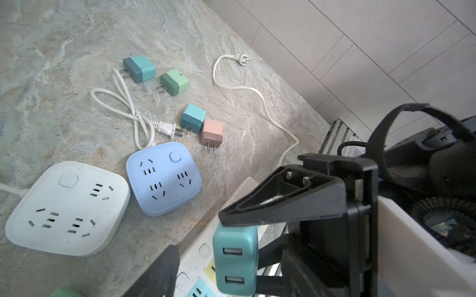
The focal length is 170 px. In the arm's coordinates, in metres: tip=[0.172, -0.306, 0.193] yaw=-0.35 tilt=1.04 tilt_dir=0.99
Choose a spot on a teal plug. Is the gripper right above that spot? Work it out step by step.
Teal plug: at (235, 240)
Where the gripper would land: (222, 254)
Gap right in the picture ≈ 0.005 m
Gap up in the picture ≈ 0.006 m
Picture right, in the arm's axes = (cos(yaw), sin(yaw)) = (cos(-0.35), sin(-0.35)) = (0.939, -0.343)
Picture up, in the arm's axes = (-sin(yaw), cos(yaw)) = (0.343, 0.939)
Move = gap right × picture right + gap up × picture up = 0.005 × (0.939, -0.343) + 0.006 × (0.343, 0.939) = (0.007, 0.004) m
Target = tip + move = (0.172, -0.306) + (0.007, 0.004) = (0.179, -0.302) m
Distance to move = √(0.007² + 0.004²) = 0.008 m
Lined up (within 0.02 m)? 0.008 < 0.02, so yes
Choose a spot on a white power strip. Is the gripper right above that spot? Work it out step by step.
White power strip: at (67, 215)
Where the gripper would land: (222, 254)
Gap right in the picture ≈ -0.142 m
Gap up in the picture ≈ 0.042 m
Picture right, in the arm's axes = (cos(yaw), sin(yaw)) = (cos(-0.35), sin(-0.35)) = (0.939, -0.343)
Picture up, in the arm's axes = (-sin(yaw), cos(yaw)) = (0.343, 0.939)
Move = gap right × picture right + gap up × picture up = -0.142 × (0.939, -0.343) + 0.042 × (0.343, 0.939) = (-0.119, 0.088) m
Target = tip + move = (0.172, -0.306) + (-0.119, 0.088) = (0.053, -0.218) m
Distance to move = √((-0.119)² + 0.088²) = 0.148 m
Lined up (within 0.02 m)? 0.148 ≥ 0.02, so no
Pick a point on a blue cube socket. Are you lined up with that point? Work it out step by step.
Blue cube socket: at (137, 65)
Where the gripper would land: (222, 254)
Gap right in the picture ≈ -0.133 m
Gap up in the picture ≈ 0.312 m
Picture right, in the arm's axes = (cos(yaw), sin(yaw)) = (cos(-0.35), sin(-0.35)) = (0.939, -0.343)
Picture up, in the arm's axes = (-sin(yaw), cos(yaw)) = (0.343, 0.939)
Move = gap right × picture right + gap up × picture up = -0.133 × (0.939, -0.343) + 0.312 × (0.343, 0.939) = (-0.018, 0.339) m
Target = tip + move = (0.172, -0.306) + (-0.018, 0.339) = (0.154, 0.033) m
Distance to move = √((-0.018)² + 0.339²) = 0.339 m
Lined up (within 0.02 m)? 0.339 ≥ 0.02, so no
